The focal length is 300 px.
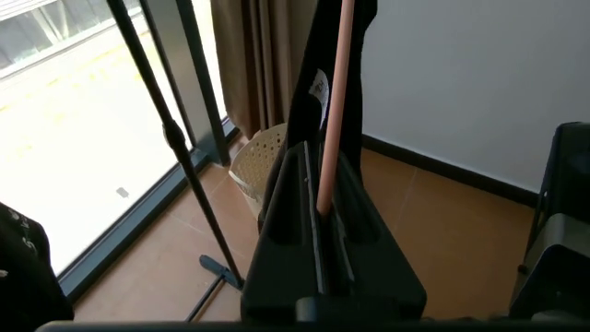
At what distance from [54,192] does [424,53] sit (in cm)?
154.9

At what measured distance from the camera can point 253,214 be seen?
1336mm

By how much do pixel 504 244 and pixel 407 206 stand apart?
1.350 ft

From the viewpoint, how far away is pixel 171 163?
1.603 metres

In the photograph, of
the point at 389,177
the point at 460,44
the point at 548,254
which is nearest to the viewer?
the point at 548,254

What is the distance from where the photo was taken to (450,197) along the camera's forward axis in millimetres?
1410

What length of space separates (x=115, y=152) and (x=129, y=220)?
0.316 m

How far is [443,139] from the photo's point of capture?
1.354 m

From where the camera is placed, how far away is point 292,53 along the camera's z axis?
53.29 inches

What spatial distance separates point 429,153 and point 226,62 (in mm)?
1038

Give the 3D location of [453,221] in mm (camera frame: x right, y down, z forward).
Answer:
(713, 244, 1326)

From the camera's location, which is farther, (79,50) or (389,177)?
(389,177)

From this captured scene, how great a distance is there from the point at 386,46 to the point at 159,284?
1.318 metres

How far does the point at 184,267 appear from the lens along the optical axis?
124.4cm

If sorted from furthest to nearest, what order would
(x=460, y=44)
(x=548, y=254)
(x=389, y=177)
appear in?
1. (x=389, y=177)
2. (x=460, y=44)
3. (x=548, y=254)

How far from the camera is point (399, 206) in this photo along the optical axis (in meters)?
1.396

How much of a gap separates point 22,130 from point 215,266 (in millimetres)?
838

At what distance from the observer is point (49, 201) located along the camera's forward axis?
1.182 meters

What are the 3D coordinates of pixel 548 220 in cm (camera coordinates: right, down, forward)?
(32.3, 6.8, 37.5)

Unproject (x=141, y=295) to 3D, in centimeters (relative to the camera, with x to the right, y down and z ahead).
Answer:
(-59.4, 50.7, 117.4)

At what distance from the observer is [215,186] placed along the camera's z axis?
5.041 ft

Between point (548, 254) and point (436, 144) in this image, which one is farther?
point (436, 144)

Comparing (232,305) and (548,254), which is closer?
(548,254)
